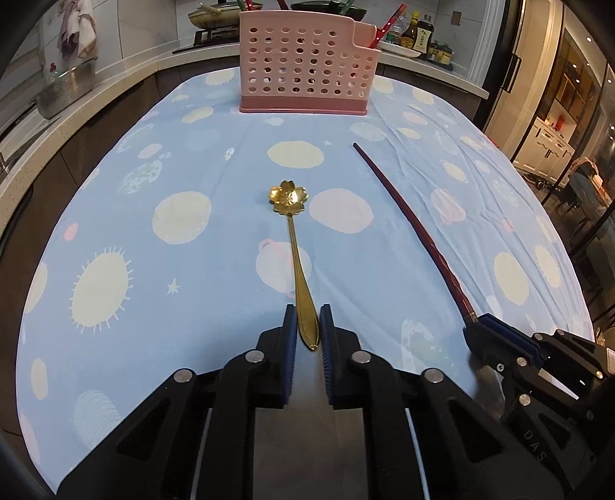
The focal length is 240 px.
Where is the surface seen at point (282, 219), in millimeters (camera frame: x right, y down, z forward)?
(-18, -21, 165)

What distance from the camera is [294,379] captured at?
0.106 m

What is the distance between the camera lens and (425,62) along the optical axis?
713 mm

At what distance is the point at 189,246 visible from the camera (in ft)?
0.476

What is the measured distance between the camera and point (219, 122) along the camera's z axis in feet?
0.819

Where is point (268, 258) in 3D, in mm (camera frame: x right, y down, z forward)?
(-24, 5, 146)

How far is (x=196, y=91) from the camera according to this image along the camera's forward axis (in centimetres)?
33.5

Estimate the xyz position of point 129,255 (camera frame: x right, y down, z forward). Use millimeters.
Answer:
(-129, 4, 135)

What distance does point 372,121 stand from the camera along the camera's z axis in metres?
0.285

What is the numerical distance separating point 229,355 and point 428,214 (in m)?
0.184

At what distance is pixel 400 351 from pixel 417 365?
14 mm

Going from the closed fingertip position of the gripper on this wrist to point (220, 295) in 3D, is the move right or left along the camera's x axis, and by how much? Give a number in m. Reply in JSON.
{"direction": "left", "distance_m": 0.050}

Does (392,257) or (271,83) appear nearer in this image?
(392,257)

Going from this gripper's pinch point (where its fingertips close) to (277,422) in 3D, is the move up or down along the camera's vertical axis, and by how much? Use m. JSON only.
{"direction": "down", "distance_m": 0.049}

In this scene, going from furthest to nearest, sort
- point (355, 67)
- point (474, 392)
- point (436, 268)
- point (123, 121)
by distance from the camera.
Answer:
point (123, 121)
point (355, 67)
point (436, 268)
point (474, 392)

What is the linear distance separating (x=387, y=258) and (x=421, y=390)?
0.102m

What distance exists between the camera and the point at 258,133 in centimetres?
23.5

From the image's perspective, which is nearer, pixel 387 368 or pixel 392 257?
pixel 387 368

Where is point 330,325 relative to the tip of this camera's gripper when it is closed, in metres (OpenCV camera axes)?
(0.011, 0.000, -0.028)

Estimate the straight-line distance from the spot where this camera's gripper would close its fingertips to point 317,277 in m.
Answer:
0.022

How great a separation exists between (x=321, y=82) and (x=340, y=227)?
0.713 ft

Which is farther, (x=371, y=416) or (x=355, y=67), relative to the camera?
(x=355, y=67)

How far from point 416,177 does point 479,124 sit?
1.058 meters

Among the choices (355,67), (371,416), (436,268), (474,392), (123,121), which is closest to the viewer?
(371,416)

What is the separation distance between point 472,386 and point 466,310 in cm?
5.4

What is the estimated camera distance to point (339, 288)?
0.139 metres

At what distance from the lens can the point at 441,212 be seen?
0.189 metres
